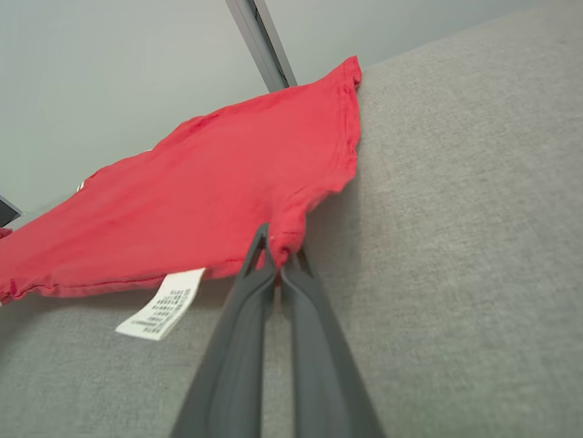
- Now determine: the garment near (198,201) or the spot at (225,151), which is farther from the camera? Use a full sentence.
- From the camera's viewpoint, the farther of the garment near (198,201) and the spot at (225,151) is the spot at (225,151).
